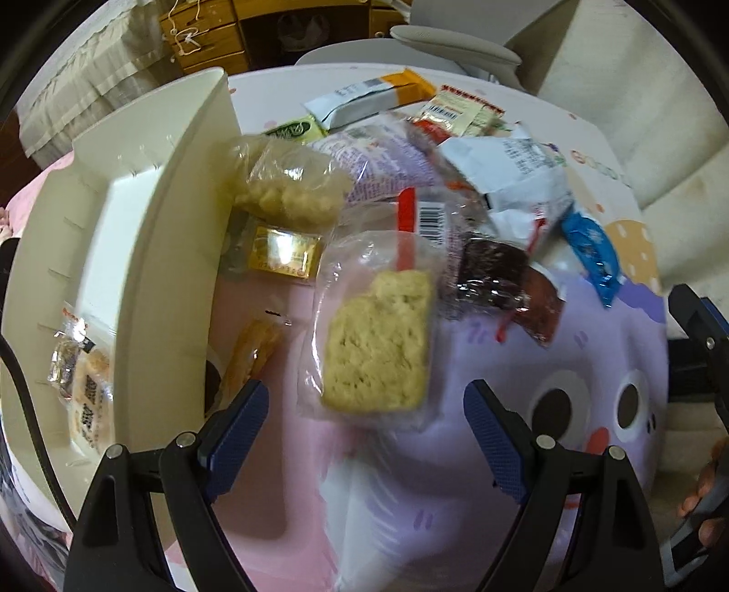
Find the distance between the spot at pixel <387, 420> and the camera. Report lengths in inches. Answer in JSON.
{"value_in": 6.0}
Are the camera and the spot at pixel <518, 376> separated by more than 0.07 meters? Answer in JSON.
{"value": true}
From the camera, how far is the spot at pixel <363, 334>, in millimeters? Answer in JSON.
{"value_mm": 137}
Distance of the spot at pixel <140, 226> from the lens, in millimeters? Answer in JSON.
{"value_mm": 87}
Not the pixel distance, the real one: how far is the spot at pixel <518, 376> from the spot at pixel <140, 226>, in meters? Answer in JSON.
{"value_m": 0.221}
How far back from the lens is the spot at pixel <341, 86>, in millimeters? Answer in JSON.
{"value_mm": 223}
